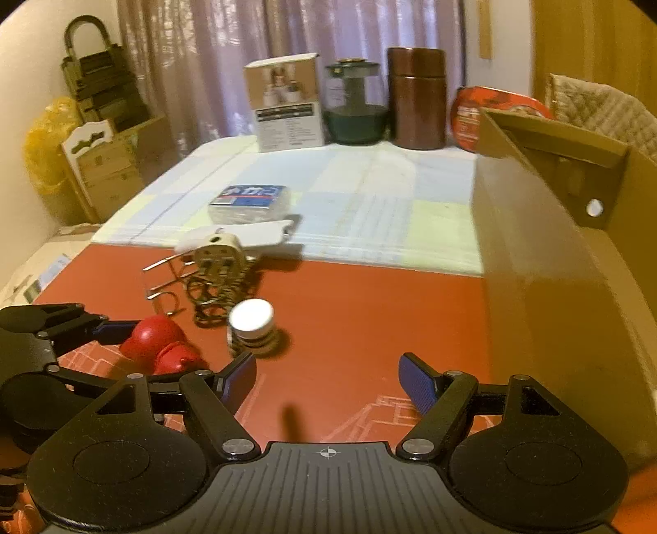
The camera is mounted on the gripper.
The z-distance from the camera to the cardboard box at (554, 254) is 9.9 cm.
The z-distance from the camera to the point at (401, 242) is 30.2 cm.
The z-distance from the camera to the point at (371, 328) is 23.0 cm.
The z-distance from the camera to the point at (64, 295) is 30.4 cm.
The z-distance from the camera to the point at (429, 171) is 42.8 cm.
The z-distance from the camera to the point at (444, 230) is 31.1 cm.
